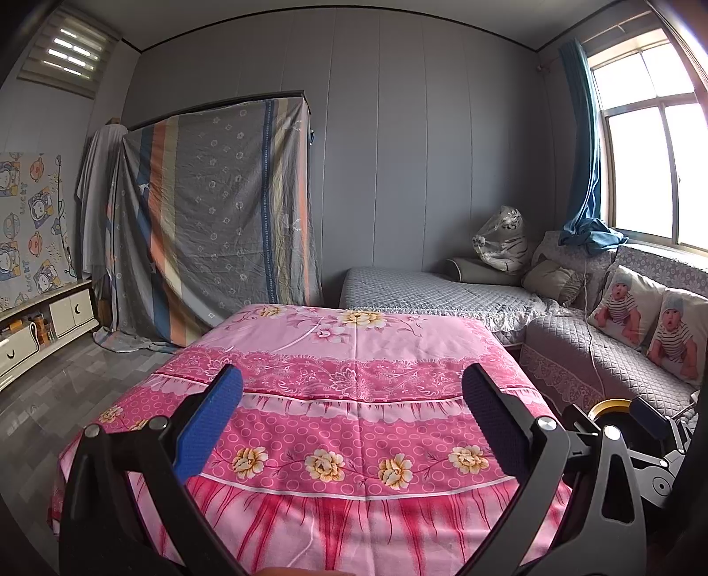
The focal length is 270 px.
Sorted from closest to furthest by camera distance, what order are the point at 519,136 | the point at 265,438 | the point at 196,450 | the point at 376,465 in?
the point at 196,450, the point at 376,465, the point at 265,438, the point at 519,136

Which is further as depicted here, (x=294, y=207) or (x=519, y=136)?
(x=519, y=136)

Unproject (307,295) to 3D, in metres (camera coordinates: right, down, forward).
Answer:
(-0.285, 0.047, 1.660)

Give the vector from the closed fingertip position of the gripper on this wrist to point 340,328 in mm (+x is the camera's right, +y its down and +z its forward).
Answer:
(-32, 65, 541)

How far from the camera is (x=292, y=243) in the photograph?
1544 mm

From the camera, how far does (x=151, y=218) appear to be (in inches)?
56.70

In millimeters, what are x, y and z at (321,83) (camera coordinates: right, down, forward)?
(-261, -1664, 1745)

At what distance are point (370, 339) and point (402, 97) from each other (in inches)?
81.49

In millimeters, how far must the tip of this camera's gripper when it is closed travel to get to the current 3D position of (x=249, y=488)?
230

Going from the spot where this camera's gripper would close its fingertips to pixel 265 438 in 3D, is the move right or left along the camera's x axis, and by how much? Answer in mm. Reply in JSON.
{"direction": "left", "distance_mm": 114}

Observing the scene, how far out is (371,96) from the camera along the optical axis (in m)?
1.792

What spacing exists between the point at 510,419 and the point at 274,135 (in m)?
1.694

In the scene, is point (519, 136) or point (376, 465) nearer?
point (376, 465)

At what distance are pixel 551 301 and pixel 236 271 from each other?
1.960 meters

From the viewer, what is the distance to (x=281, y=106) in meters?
1.331

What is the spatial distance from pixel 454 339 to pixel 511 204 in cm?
201.2

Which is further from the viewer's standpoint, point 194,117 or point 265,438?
point 194,117

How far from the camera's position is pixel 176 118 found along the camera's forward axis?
128.6 centimetres

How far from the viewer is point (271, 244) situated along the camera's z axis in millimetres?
1534

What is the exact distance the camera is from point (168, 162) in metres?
1.366

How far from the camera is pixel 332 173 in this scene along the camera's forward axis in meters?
1.947

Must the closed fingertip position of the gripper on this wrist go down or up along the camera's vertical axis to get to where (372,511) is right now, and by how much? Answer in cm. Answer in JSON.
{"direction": "down", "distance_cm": 18.7}

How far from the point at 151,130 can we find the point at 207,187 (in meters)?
0.741

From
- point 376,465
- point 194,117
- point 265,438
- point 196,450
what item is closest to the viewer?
point 196,450

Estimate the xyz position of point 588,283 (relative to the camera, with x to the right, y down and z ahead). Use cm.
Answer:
(149.3, -2.7, 125.5)

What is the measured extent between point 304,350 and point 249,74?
2.398 m

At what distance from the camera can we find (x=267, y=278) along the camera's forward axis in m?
1.575
